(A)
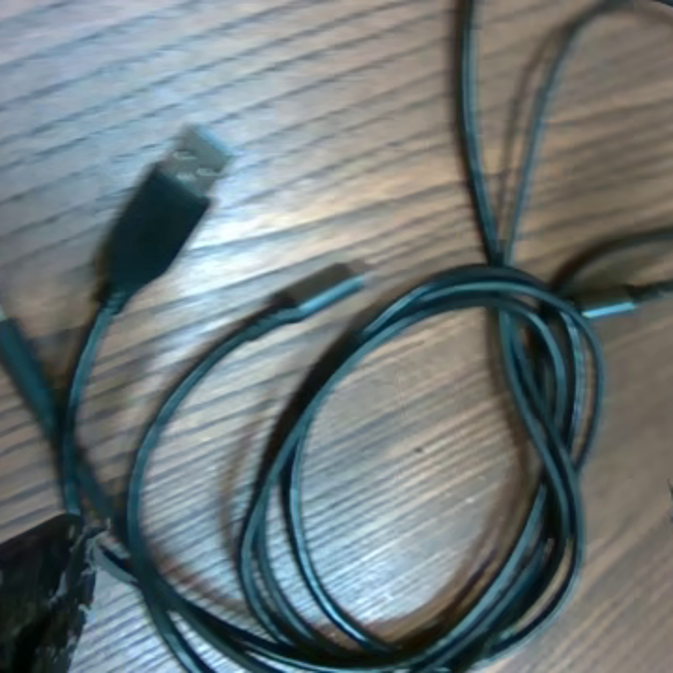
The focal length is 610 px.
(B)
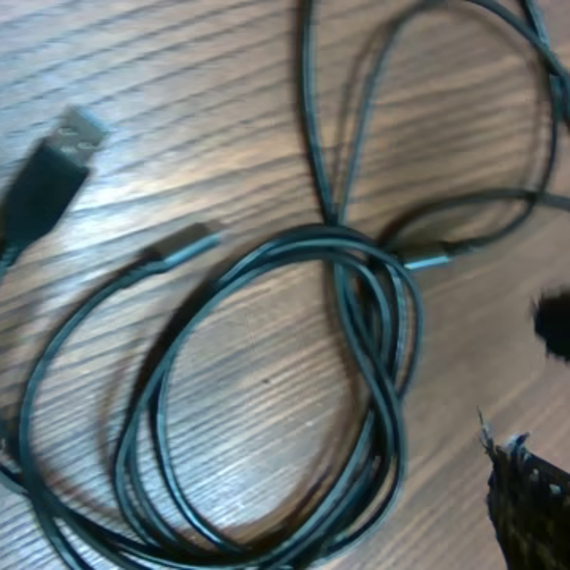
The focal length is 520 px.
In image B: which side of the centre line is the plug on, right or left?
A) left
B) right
A
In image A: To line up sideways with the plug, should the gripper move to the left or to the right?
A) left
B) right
A
